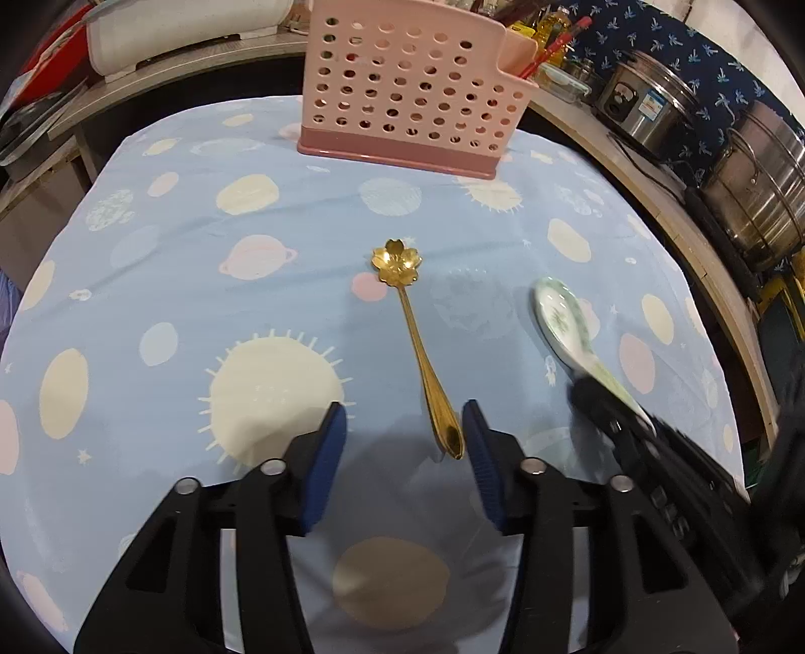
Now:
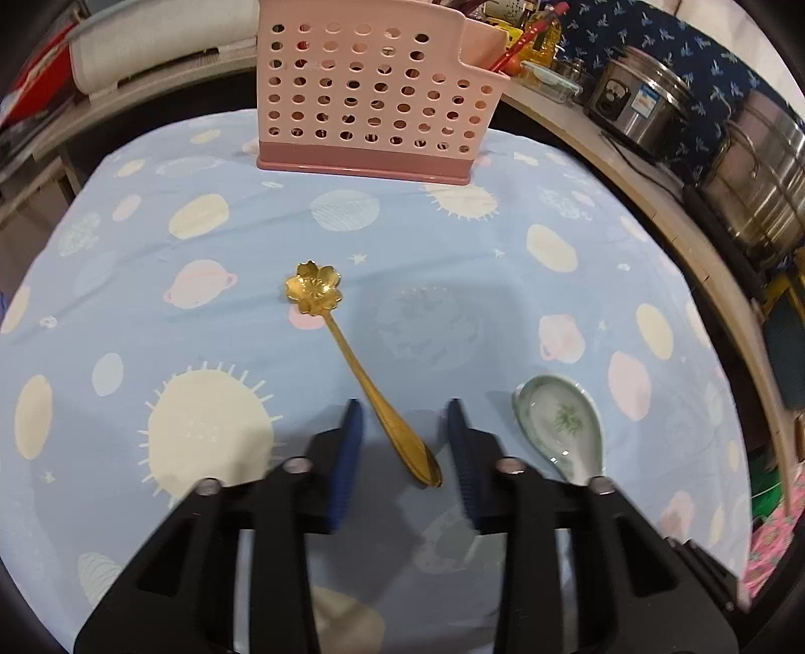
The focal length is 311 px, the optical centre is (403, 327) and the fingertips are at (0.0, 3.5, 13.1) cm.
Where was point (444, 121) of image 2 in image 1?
[478, 121]
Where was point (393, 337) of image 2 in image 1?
[445, 310]
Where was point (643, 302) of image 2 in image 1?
[647, 292]
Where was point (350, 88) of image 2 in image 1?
[397, 85]
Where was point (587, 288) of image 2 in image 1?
[600, 276]
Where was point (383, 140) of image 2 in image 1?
[422, 134]
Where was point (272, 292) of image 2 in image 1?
[335, 267]
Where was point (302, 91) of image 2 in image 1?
[350, 83]
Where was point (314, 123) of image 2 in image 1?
[359, 114]
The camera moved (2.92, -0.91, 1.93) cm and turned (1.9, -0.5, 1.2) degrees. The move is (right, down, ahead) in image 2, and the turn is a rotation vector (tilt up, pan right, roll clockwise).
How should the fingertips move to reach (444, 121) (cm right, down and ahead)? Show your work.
In image 1: (478, 121)
Lens distortion: too large to triangulate
Estimated depth ≈ 19.5 cm
Right of the camera ≈ 3.0 cm
Down from the camera ≈ -15.4 cm
From the fingertips = (right, down, depth) - fingertips = (3.0, -15.4, 19.5) - (0.0, 3.5, 13.1) = (3.0, -18.9, 6.4) cm
Between the fingers? no
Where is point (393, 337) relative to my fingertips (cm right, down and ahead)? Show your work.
In image 1: (445, 310)
Lens distortion: small
Corrected for the turn = (445, 310) rotated by (-1.9, 0.5, -1.2) degrees = (447, 319)
Disparity in x = 447 - 393 = 54 px
Pixels from centre = 447 - 403 = 44 px
Depth = (focal length * move right - pixels from centre * move ahead) / disparity = (311 * 2.92 - 44 * 1.93) / 54 = (908.12 - 84.92) / 54 = 823.2 / 54 = 15.2 cm
Right of the camera = (x - centre x) * depth / focal length = (393 - 403) * 15.2 / 311 = -0.5 cm
Down from the camera = (y - centre y) * depth / focal length = (337 - 327) * 15.2 / 311 = 0.5 cm
From the fingertips = (right, down, depth) - fingertips = (-0.5, 0.5, 15.2) - (0.0, 3.5, 13.1) = (-0.5, -3.0, 2.1) cm
Between the fingers? no
